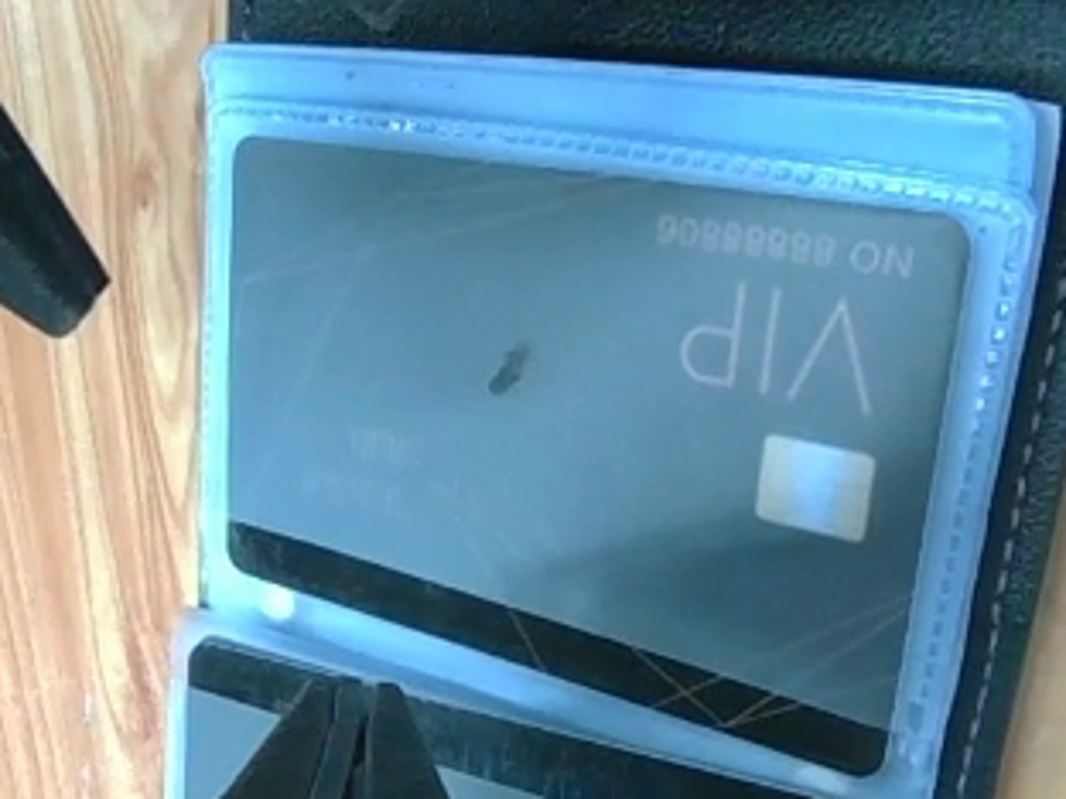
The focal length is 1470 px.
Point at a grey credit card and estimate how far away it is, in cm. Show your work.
Location: (592, 377)
Edge pixels: (549, 672), (606, 177)
Size in the image = √((606 - 549)² + (672 - 177)²) = 498 px
Real size ≈ 5.2 cm
Distance = focal length × real size / size in the image = 1470 × 5.2 / 498 = 15.3 cm
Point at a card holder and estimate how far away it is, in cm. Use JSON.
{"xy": [1036, 32], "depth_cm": 12.6}
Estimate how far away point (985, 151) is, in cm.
12.3
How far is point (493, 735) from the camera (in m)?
0.16
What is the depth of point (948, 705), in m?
0.14
